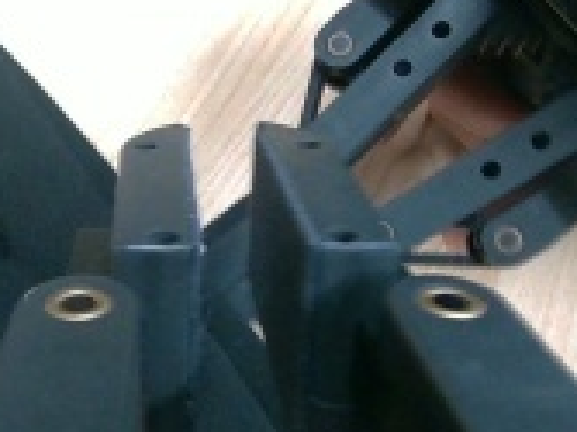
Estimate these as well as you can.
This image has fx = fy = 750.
pixel (516, 129) depth = 14.5 cm
pixel (530, 278) range from camera = 24.0 cm
distance from camera to pixel (526, 374) = 6.6 cm
pixel (88, 174) camera range = 17.0 cm
pixel (274, 98) depth (from camera) = 22.1 cm
